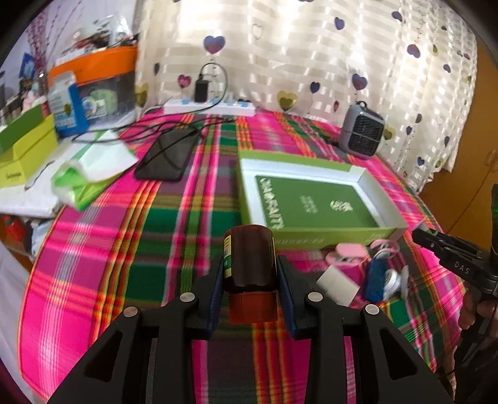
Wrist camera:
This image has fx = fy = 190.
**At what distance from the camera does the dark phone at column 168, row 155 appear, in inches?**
The camera is 10.7 in from the dark phone at column 168, row 155.

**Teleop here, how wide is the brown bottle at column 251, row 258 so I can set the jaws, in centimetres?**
I'd estimate 2.9 cm.

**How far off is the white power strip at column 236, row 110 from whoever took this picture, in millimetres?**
About 466 mm.

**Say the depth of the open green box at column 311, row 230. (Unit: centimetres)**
Somewhere near 17.1 cm.

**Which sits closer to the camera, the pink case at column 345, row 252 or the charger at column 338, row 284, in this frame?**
The charger.

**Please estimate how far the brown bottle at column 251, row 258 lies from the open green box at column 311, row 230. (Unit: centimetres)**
I get 9.3 cm.

